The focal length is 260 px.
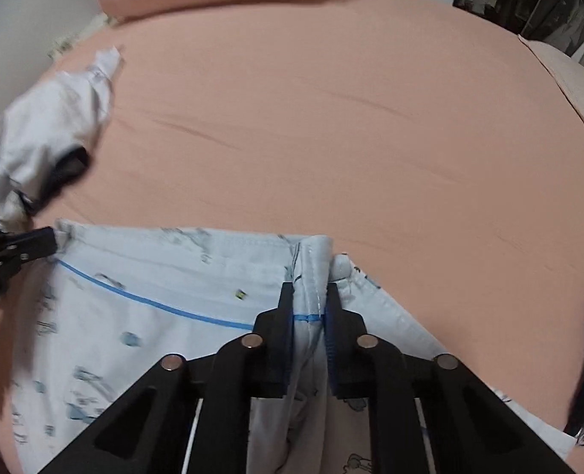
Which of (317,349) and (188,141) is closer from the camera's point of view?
(317,349)

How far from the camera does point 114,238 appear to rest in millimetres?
143

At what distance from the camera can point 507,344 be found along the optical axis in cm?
9.8

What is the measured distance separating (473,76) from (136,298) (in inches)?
15.25

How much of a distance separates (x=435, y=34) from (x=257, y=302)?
458 mm

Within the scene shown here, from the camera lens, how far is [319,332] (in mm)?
99

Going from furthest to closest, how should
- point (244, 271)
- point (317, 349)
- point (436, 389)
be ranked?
point (244, 271), point (317, 349), point (436, 389)

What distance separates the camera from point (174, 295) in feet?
0.400

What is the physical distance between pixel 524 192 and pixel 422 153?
0.297 ft

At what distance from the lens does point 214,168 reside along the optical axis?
0.536 feet

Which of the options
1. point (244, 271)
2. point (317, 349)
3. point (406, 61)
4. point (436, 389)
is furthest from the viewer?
point (406, 61)

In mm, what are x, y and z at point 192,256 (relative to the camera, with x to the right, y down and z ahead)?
(-52, 10, 132)

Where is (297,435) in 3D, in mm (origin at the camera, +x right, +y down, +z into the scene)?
(1, 85, 90)

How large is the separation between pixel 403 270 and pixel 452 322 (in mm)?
38

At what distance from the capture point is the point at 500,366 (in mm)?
93

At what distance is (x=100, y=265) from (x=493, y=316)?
23.2cm

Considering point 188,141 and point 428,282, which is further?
point 188,141

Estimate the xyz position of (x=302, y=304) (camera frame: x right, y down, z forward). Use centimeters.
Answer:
(0.4, 2.7, 10.3)

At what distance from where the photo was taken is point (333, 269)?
11.9cm

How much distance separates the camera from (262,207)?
0.481ft

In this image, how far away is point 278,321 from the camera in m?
0.085

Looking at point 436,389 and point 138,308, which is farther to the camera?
point 138,308

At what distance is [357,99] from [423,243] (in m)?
0.130
